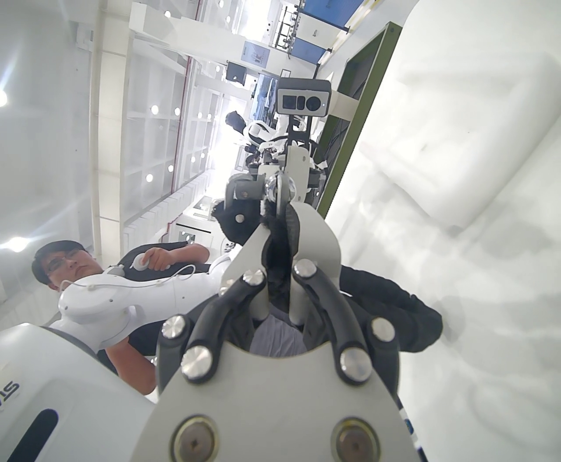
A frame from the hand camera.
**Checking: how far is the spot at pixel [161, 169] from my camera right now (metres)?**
Roughly 6.085 metres

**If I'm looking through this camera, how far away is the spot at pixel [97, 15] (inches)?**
Roughly 126.3 inches

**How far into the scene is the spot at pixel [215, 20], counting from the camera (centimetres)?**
Roughly 509.1 centimetres

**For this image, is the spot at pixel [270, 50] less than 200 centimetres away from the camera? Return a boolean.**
False

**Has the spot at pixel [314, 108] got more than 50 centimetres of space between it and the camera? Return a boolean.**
False

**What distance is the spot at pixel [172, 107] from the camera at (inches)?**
Roughly 224.8 inches

